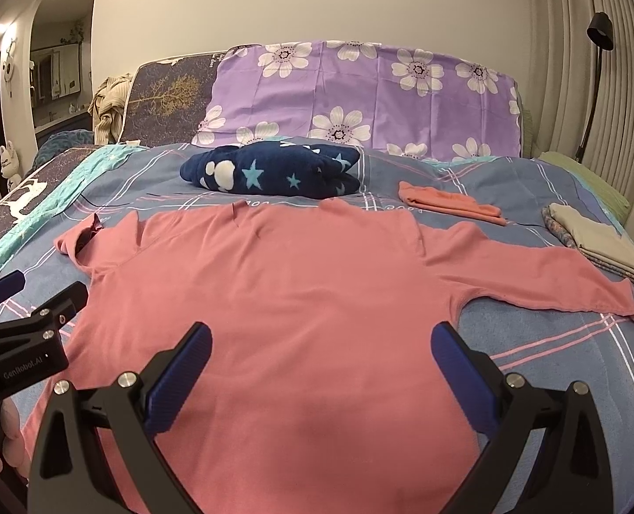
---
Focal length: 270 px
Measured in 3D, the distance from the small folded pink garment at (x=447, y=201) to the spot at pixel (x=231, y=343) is 17.3in.
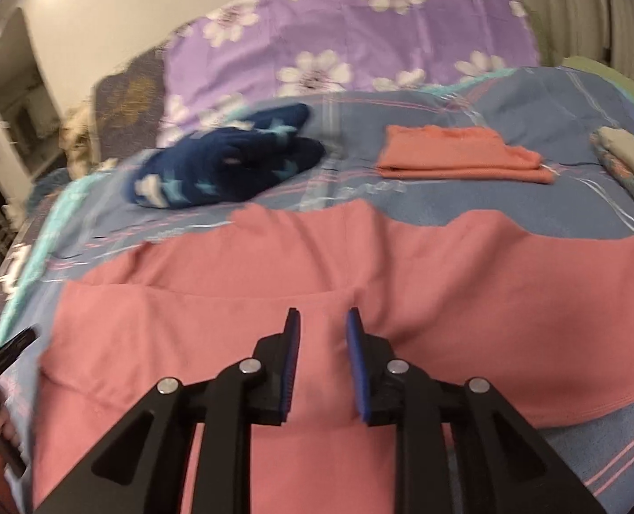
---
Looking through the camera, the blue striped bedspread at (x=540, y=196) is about 7.0in away.
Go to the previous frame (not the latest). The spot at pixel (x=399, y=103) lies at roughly 36.8in from the camera.
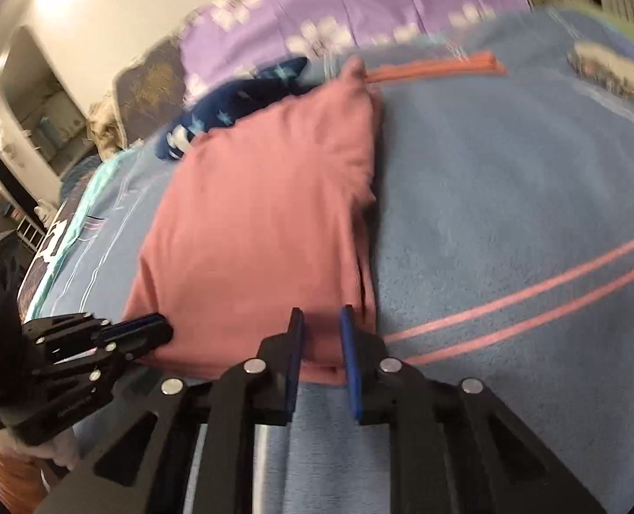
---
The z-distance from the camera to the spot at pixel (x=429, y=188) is 5.5in.
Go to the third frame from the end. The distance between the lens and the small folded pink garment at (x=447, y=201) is 18.0in.
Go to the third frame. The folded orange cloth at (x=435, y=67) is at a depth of 9.2in.
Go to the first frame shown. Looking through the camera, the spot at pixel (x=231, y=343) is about 8.1in away.
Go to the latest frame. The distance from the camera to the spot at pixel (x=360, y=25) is 25.3in.
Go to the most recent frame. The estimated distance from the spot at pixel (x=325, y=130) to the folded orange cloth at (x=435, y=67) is 7.3in.
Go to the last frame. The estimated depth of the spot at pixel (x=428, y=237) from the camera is 4.9in.
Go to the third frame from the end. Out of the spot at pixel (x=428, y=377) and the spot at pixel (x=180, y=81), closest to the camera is the spot at pixel (x=428, y=377).
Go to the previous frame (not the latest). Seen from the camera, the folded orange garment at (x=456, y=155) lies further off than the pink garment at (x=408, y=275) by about 3.6in.
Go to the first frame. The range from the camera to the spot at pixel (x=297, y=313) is 9.4in.
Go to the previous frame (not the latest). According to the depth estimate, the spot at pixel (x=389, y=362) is 3.0in from the camera.
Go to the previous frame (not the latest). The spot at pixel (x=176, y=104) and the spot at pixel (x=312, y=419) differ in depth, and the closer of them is the spot at pixel (x=312, y=419).
